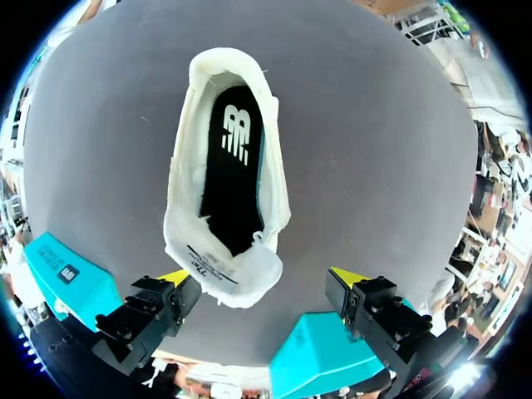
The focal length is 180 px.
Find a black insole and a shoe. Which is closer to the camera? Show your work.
Black insole: pixel (238, 170), depth ~ 16.8 cm
Shoe: pixel (224, 104), depth ~ 14.7 cm
Compare the depths: 14.7 < 16.8
Closer: shoe
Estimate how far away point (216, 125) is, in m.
0.15
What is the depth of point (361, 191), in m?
0.23
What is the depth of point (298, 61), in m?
0.17
